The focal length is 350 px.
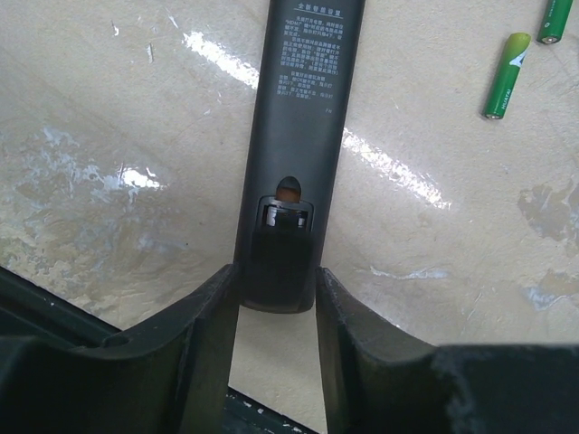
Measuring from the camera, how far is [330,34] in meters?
0.169

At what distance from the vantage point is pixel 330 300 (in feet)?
0.346

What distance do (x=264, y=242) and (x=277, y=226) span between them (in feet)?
0.034

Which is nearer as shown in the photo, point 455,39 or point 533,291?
point 455,39

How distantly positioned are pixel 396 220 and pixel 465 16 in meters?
0.114

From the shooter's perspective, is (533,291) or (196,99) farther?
(533,291)

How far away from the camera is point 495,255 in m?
0.204

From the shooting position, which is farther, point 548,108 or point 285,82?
point 548,108

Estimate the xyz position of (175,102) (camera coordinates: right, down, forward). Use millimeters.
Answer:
(-64, -62, 186)

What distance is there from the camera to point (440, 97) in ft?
0.626

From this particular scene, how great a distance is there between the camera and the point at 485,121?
19.3cm

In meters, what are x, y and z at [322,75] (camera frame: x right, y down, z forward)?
(0.013, -0.070, 0.171)

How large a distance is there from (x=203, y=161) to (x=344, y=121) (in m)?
0.078

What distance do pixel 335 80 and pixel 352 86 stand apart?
0.020 m

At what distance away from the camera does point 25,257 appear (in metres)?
0.193

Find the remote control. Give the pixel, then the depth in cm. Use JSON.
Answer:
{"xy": [303, 108], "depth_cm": 17.3}

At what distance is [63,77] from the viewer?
0.182m

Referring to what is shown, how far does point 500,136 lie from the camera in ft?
0.639
